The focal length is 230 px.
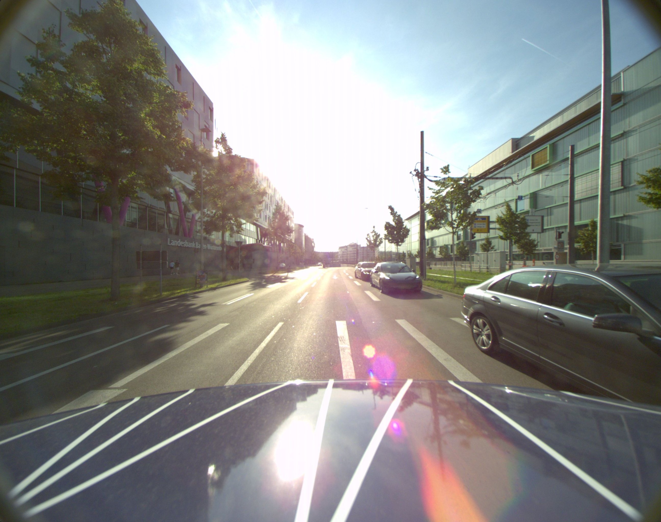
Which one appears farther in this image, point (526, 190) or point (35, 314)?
point (526, 190)

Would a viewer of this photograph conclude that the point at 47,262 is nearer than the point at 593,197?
Yes

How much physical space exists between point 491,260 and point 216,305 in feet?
84.7

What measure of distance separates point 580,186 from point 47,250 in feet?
202

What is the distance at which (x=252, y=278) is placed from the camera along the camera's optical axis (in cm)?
2382

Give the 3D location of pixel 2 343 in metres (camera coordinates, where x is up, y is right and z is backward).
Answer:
(-1.78, -7.33, -5.17)

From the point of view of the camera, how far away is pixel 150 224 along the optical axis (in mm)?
27120

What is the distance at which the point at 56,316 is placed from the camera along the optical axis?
24.6 ft

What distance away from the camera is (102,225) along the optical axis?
20.0 meters

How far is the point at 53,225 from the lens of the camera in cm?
1653

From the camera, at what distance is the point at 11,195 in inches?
616

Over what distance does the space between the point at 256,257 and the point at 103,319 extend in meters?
53.7

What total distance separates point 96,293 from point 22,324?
721 cm

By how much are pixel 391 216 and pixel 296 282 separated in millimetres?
10772

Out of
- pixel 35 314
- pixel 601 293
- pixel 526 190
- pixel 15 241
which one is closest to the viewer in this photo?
pixel 601 293

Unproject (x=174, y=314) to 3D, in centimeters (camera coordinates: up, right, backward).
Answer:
(-176, -543, -798)

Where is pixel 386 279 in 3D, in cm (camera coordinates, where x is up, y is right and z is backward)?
(-71, 252, -1061)

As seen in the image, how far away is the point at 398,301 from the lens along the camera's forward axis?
31.0 ft

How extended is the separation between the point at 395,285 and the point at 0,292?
20.3m

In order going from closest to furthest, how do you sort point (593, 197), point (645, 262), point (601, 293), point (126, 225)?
point (601, 293), point (126, 225), point (645, 262), point (593, 197)

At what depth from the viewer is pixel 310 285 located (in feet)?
54.0

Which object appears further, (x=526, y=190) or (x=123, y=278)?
(x=526, y=190)

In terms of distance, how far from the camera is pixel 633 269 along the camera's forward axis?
2913 cm
